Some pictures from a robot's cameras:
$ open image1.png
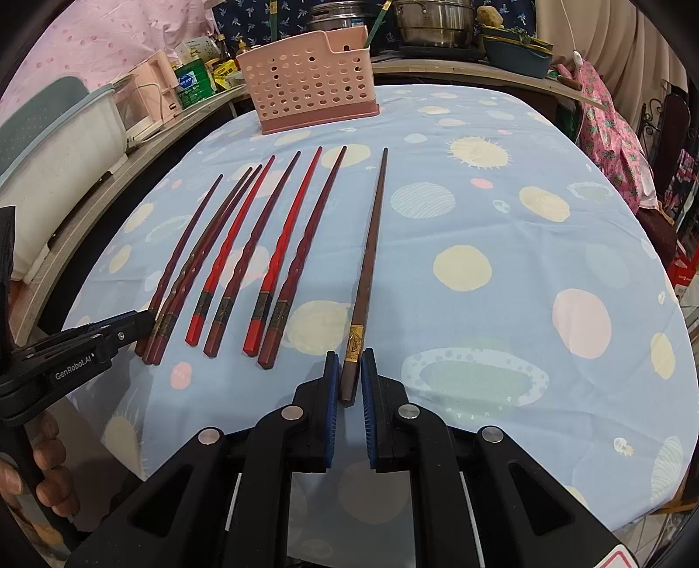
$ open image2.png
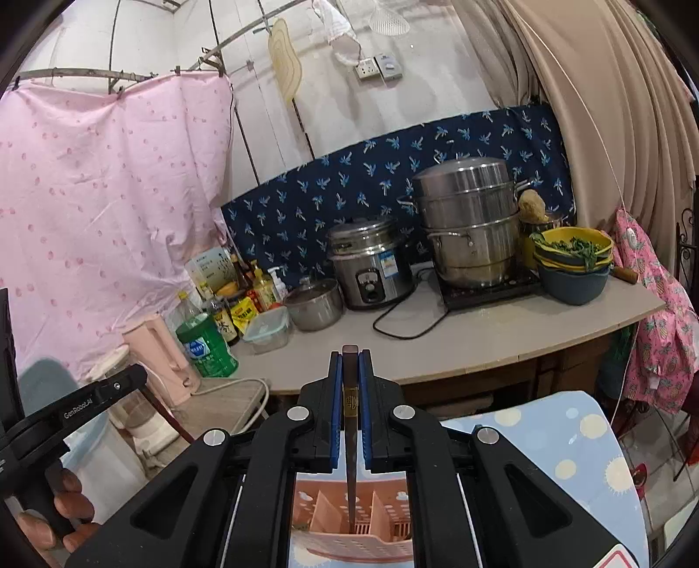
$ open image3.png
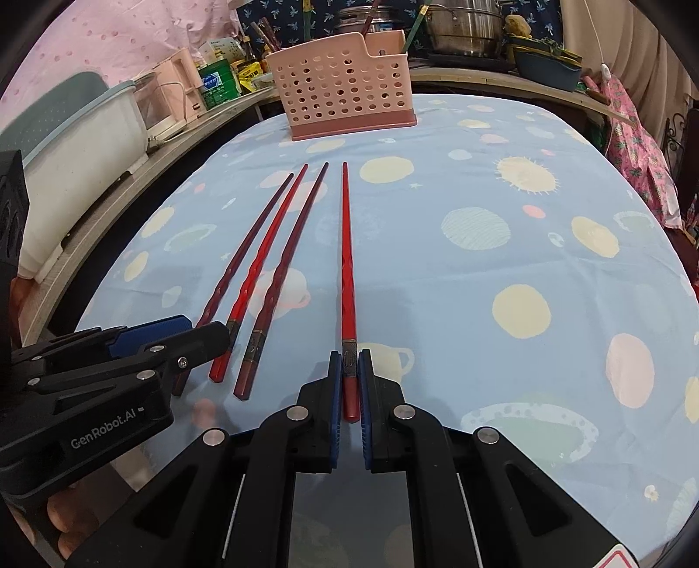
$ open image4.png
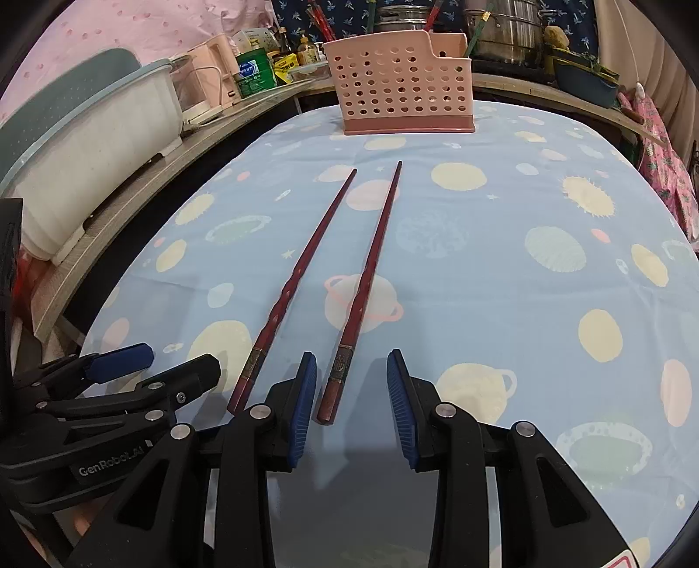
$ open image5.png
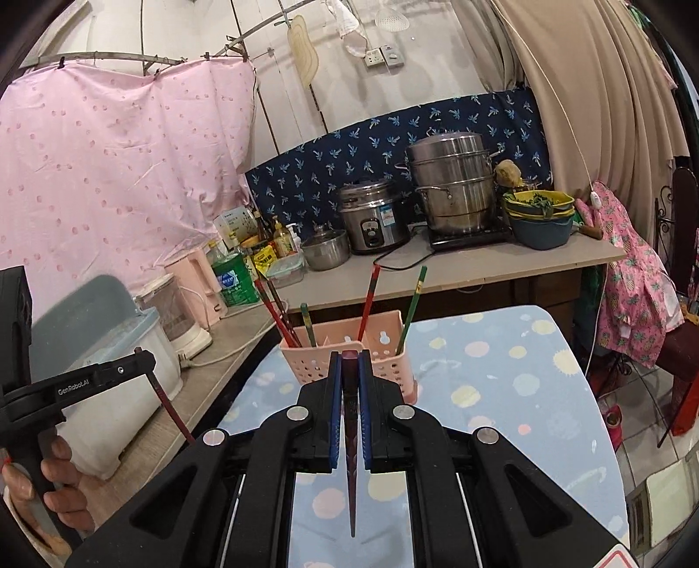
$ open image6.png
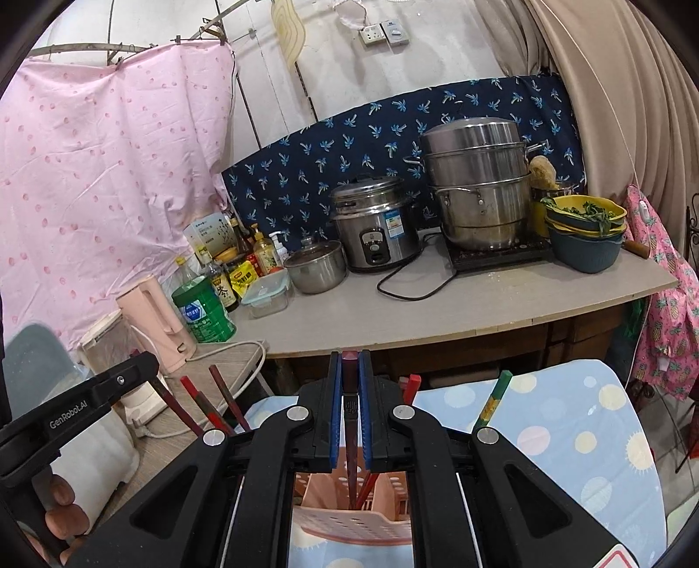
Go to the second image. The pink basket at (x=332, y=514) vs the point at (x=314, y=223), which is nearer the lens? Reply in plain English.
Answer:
Should be the pink basket at (x=332, y=514).
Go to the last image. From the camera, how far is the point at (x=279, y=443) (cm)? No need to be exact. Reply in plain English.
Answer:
Somewhere near 6cm.
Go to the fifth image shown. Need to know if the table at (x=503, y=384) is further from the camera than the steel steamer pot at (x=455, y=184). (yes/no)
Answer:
No
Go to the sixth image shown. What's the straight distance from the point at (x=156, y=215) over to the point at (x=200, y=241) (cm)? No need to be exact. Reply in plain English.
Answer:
Just about 22cm.
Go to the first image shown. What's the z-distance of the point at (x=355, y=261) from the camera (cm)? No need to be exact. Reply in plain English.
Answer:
Maybe 17cm.
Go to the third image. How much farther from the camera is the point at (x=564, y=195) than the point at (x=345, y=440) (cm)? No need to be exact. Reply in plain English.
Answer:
Roughly 6cm farther from the camera.
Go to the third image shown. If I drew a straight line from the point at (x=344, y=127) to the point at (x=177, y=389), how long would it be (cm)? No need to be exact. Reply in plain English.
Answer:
About 36cm.
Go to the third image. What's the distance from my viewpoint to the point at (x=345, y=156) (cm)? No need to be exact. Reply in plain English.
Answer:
27cm, roughly.
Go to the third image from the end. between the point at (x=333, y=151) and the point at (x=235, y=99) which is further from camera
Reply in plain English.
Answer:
I think the point at (x=235, y=99).
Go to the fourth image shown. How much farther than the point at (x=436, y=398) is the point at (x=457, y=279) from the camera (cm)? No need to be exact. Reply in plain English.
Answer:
Something like 7cm.
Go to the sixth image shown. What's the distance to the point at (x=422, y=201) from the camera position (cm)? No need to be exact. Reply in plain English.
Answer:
I'd estimate 94cm.
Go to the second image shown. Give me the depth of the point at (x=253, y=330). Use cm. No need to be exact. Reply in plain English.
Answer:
I'd say 81cm.
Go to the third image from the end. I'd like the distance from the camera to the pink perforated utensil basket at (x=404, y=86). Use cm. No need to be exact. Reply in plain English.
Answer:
Estimated at 26cm.
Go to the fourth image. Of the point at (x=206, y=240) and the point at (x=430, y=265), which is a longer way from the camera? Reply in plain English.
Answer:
I'd go with the point at (x=206, y=240).
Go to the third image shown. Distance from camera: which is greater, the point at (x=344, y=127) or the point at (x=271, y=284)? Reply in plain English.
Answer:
The point at (x=344, y=127) is further away.
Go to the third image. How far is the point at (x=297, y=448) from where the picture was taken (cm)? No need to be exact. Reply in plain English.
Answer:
I'd say 7cm.
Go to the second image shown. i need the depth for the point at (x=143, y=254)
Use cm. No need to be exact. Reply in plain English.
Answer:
Roughly 69cm.
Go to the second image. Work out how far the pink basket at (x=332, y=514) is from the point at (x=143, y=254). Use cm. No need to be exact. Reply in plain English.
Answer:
Approximately 88cm.
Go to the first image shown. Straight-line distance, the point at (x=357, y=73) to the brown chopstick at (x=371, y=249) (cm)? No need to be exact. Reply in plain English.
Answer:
Around 29cm.
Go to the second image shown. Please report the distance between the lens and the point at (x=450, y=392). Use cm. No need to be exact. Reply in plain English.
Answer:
Approximately 61cm.
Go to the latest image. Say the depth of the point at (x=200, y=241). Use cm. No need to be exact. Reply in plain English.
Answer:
91cm.
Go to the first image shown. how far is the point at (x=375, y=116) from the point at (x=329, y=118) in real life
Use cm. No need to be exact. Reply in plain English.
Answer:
Just about 7cm.
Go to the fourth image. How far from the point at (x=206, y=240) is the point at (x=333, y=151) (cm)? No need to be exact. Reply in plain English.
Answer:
They're about 19cm apart.
